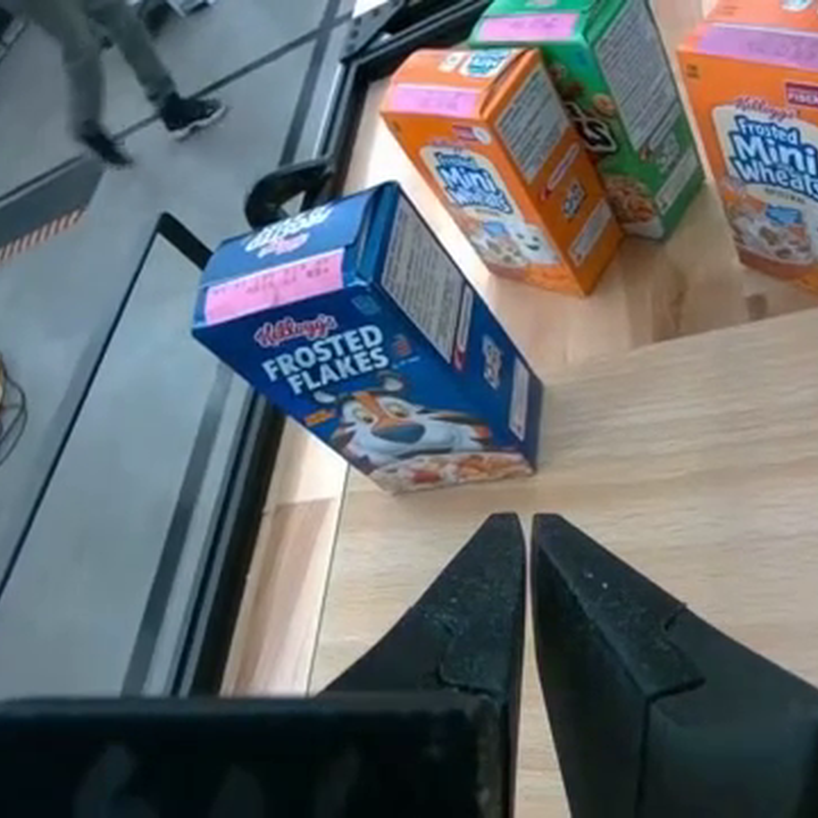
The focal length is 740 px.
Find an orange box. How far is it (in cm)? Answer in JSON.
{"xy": [476, 117], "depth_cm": 30.1}
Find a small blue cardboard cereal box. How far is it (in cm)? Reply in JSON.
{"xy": [344, 316], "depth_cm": 21.9}
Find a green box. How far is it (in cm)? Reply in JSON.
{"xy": [596, 35], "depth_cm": 29.4}
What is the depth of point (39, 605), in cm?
191.6
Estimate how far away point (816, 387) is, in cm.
25.3
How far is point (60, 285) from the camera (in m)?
2.84
